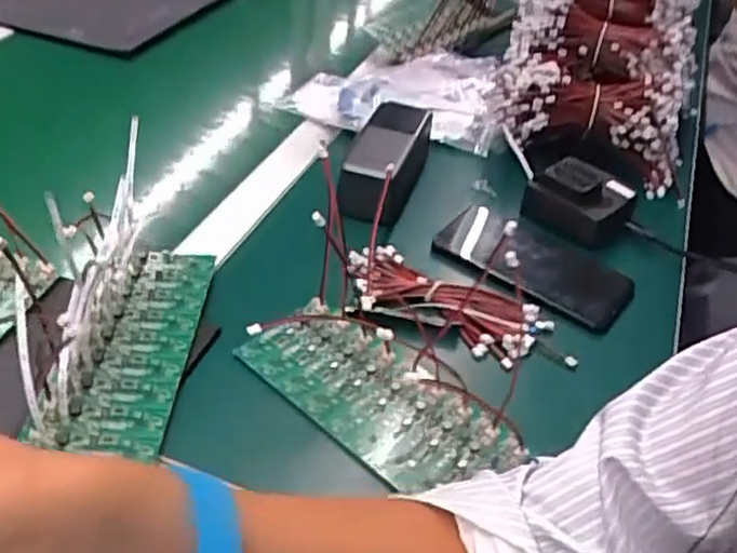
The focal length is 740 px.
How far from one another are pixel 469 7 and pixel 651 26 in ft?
0.870

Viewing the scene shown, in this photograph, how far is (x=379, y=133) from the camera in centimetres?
64.1

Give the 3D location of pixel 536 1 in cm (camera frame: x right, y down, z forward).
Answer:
(17.1, -28.0, 75.3)

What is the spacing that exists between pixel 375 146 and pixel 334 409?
24.7cm

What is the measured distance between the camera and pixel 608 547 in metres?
0.286

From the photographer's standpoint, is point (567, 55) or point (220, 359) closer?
point (220, 359)

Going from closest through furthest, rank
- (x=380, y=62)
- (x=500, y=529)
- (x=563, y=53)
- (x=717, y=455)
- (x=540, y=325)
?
(x=717, y=455), (x=500, y=529), (x=540, y=325), (x=563, y=53), (x=380, y=62)

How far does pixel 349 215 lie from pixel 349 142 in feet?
0.400

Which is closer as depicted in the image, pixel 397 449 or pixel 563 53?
pixel 397 449

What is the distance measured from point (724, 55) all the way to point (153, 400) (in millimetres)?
1004

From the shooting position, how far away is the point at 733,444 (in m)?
0.277

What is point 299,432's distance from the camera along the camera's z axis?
0.471 meters

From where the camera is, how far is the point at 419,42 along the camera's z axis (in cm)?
86.1

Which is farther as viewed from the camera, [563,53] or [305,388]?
[563,53]

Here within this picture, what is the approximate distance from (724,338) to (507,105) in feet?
1.400

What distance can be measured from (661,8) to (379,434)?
21.44 inches

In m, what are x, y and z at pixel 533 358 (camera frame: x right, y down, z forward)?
(0.116, 0.057, 0.520)

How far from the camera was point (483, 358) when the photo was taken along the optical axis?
52.3cm

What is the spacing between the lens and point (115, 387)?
465 mm

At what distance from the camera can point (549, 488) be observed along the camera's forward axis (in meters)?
0.312

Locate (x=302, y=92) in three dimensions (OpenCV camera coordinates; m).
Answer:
(-0.068, -0.189, 0.758)

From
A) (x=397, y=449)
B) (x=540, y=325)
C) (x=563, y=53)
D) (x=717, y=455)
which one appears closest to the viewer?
(x=717, y=455)

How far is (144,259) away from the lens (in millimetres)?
558
